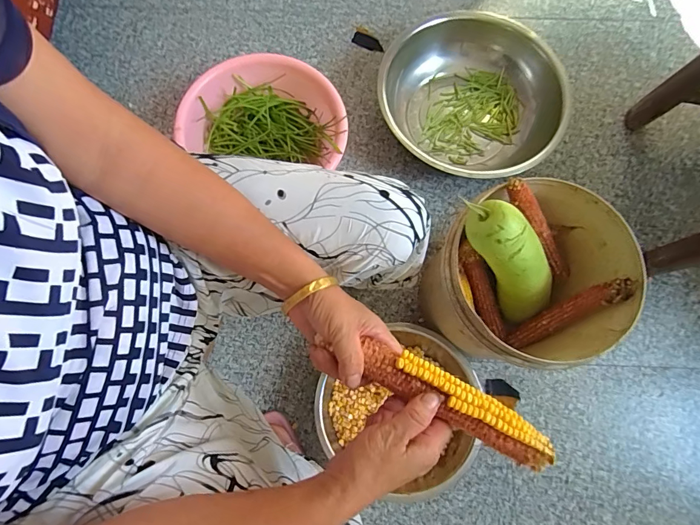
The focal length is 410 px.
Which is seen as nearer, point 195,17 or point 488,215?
point 488,215

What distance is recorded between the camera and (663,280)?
0.866 metres

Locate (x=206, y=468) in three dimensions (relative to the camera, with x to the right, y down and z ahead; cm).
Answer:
(-12.7, 18.1, 34.2)

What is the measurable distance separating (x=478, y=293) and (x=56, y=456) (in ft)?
2.001

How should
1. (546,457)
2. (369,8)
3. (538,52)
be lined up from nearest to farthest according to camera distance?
(546,457) → (538,52) → (369,8)

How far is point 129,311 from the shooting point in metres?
0.313

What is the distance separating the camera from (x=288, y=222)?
14.81 inches

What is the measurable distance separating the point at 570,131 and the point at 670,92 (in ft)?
0.592

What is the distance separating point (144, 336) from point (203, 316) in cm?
13.1

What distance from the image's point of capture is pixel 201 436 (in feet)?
1.244

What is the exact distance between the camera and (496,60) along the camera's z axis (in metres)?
0.924

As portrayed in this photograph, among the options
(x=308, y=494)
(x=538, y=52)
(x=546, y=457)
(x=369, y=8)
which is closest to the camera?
(x=308, y=494)

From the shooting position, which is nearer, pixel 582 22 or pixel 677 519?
pixel 677 519

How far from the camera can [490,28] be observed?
0.908 m

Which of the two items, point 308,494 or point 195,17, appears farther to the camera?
point 195,17

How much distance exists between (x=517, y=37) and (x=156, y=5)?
830 millimetres

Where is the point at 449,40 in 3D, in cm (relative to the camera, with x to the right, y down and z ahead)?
(21.3, -48.2, 92.1)

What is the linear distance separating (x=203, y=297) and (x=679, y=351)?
89.9 cm

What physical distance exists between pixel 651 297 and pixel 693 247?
0.435ft

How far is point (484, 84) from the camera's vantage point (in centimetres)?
96.4

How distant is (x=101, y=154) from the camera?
0.291 m

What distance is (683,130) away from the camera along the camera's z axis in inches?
38.40

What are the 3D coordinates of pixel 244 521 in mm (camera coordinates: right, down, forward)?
(-76, 187, 283)
